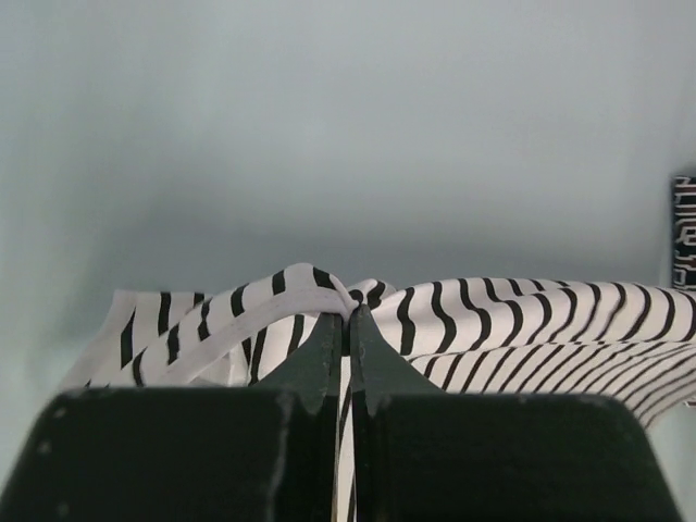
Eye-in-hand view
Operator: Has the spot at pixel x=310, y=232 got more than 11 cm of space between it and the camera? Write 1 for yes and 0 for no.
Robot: 1
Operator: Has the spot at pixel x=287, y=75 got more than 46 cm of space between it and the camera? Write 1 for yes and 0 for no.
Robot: 0
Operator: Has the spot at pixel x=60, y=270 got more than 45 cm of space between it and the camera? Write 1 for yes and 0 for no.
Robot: 0
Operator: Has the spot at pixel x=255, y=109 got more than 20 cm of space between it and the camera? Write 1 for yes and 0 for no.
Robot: 1
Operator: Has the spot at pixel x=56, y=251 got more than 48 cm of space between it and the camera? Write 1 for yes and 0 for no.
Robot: 0
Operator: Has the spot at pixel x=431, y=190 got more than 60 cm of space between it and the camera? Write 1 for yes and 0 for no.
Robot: 0
